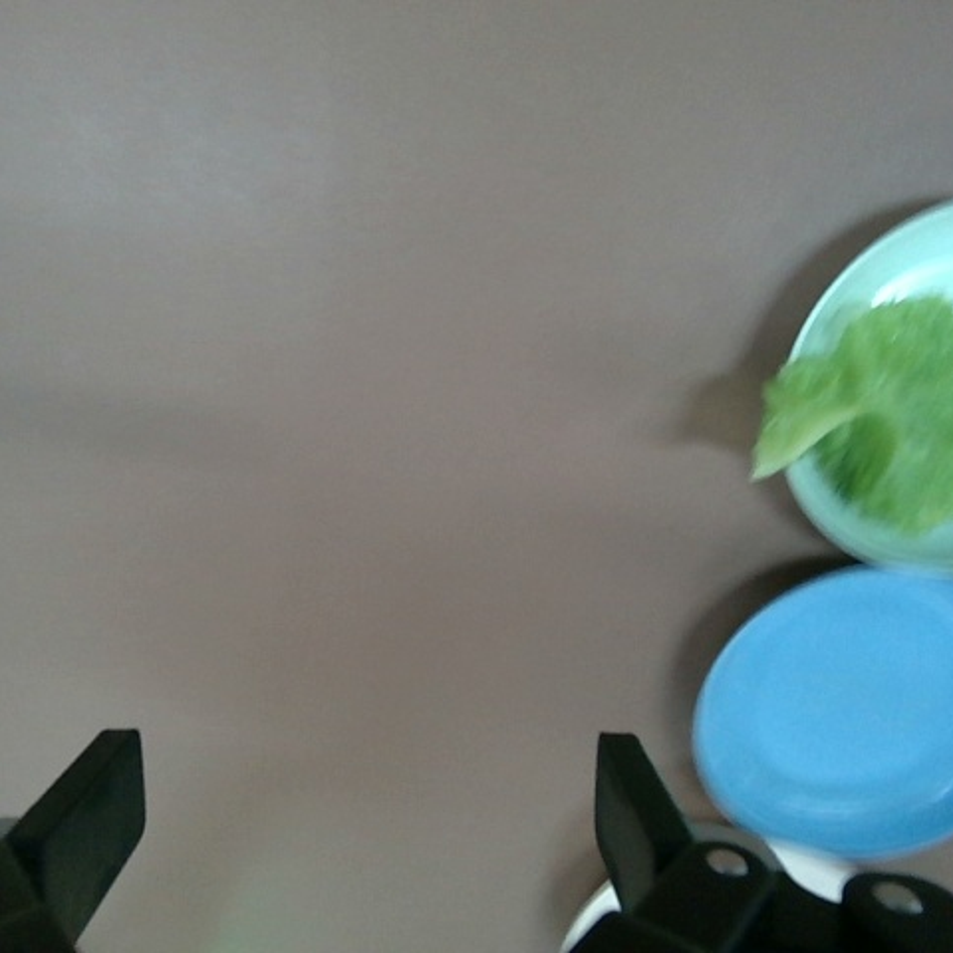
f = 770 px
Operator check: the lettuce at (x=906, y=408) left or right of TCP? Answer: right
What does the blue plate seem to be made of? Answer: Probably plastic
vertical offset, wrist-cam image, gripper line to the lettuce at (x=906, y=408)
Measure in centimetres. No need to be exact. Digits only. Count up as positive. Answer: 8
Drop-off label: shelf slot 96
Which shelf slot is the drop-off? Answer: The drop-off is shelf slot 96.
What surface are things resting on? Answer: They are resting on a plain, smooth, greyish-brown surface.
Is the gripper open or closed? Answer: It is open
